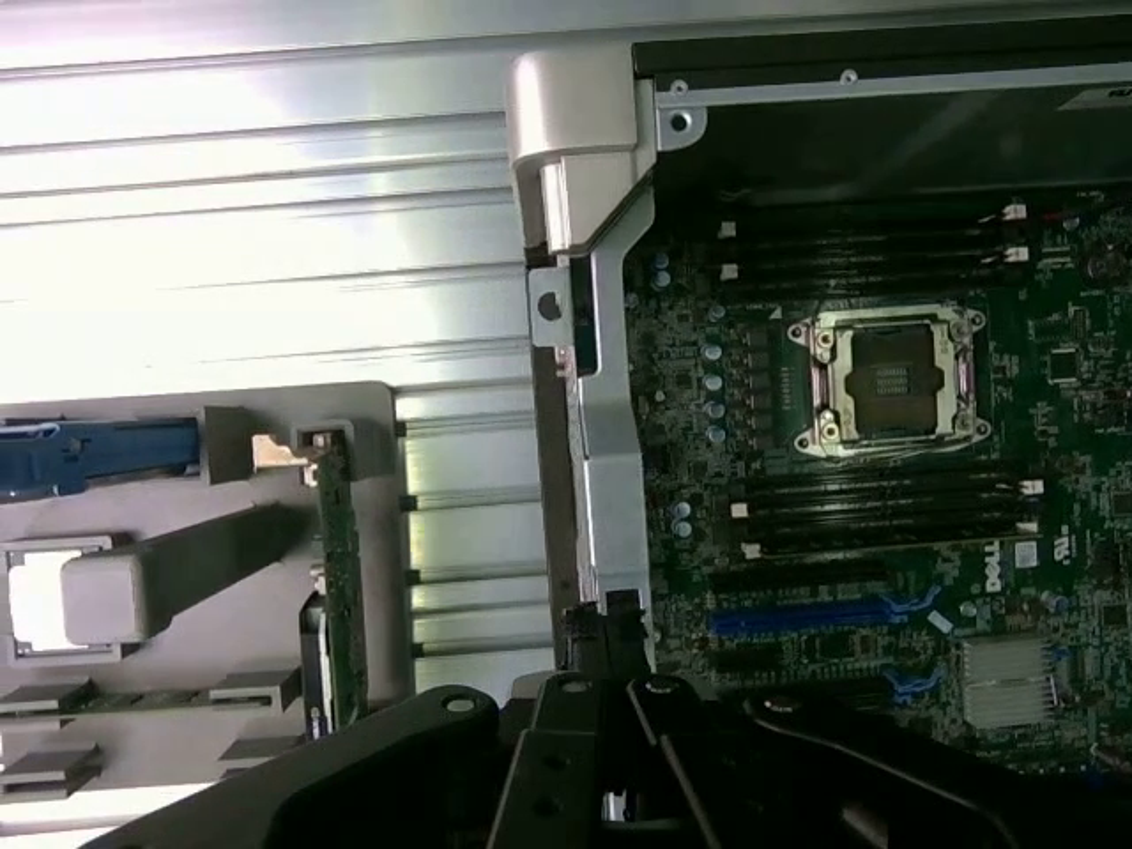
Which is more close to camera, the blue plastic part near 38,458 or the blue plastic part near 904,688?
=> blue plastic part near 38,458
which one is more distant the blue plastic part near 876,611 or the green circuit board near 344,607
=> blue plastic part
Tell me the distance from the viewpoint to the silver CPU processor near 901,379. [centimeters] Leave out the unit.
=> 35.0
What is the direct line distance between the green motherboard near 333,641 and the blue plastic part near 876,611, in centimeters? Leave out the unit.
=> 26.4
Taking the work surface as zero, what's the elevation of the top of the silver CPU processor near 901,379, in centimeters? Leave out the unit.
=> 2.2
